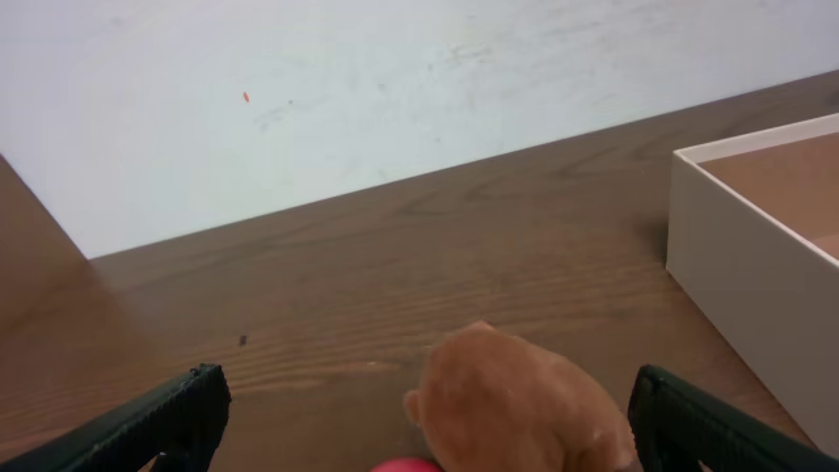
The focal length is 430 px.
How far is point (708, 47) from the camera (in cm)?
54.6
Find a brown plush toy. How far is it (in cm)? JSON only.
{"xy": [514, 413], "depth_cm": 18.0}
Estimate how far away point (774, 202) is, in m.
0.305
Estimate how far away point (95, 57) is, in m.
0.511
